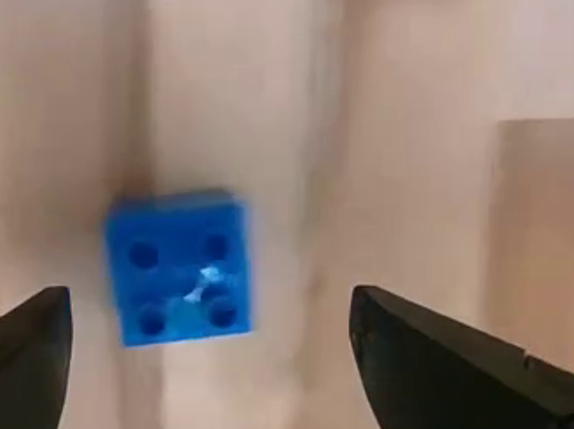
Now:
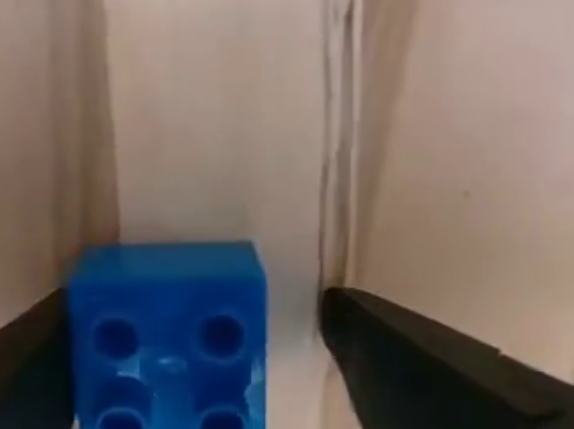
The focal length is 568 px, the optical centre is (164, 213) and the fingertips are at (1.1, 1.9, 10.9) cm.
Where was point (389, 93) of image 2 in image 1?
[351, 91]
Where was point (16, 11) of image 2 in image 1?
[85, 22]
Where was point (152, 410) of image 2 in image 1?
[171, 307]
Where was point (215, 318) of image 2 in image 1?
[214, 235]
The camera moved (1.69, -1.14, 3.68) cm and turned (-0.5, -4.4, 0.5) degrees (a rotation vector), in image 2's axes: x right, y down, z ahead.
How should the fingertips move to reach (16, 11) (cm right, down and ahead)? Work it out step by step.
In image 1: (85, 22)
Lens distortion: small
With the camera's turn undone = (85, 22) rotated by (0.5, 4.4, -0.5) degrees = (127, 18)
Parallax in x = 127 − 16 = 111 px
Pixels from centre = 127 − 164 = -37 px
Depth = (focal length × move right − pixels from centre × move ahead) ÷ parallax = (568 × 1.69 − (-37) × 3.68) ÷ 111 = (959.92 − (-136.16)) ÷ 111 = 1096.08 ÷ 111 = 9.9 cm
Right of the camera = (x − centre x) × depth ÷ focal length = (16 − 164) × 9.9 ÷ 568 = -2.6 cm
Down from the camera = (y − centre y) × depth ÷ focal length = (11 − 213) × 9.9 ÷ 568 = -3.5 cm
From the fingertips = (right, down, depth) − fingertips = (-2.6, -3.5, 9.9) − (1.1, 1.9, 10.9) = (-3.7, -5.4, -1.0) cm
Between the fingers? no
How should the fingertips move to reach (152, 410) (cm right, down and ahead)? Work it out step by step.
In image 1: (171, 307)
Lens distortion: small
With the camera's turn undone = (171, 307) rotated by (0.5, 4.4, -0.5) degrees = (216, 302)
Parallax in y = 302 − 410 = -108 px
Pixels from centre = 302 − 213 = 89 px
Depth = (focal length × move down − pixels from centre × move ahead) ÷ parallax = (568 × (-1.14) − 89 × 3.68) ÷ (-108) = (-647.52 − 327.52) ÷ (-108) = -975.04 ÷ (-108) = 9.0 cm
Right of the camera = (x − centre x) × depth ÷ focal length = (152 − 164) × 9.0 ÷ 568 = -0.2 cm
Down from the camera = (y − centre y) × depth ÷ focal length = (410 − 213) × 9.0 ÷ 568 = 3.1 cm
From the fingertips = (right, down, depth) − fingertips = (-0.2, 3.1, 9.0) − (1.1, 1.9, 10.9) = (-1.3, 1.2, -1.9) cm
Between the fingers? yes
